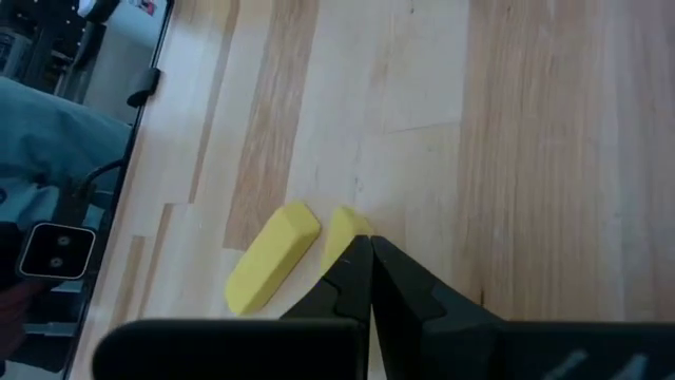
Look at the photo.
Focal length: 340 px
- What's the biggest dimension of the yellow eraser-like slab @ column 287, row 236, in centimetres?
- I make the yellow eraser-like slab @ column 287, row 236 about 6.1cm.
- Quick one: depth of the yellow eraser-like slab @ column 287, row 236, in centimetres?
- I'd estimate 14.9cm.
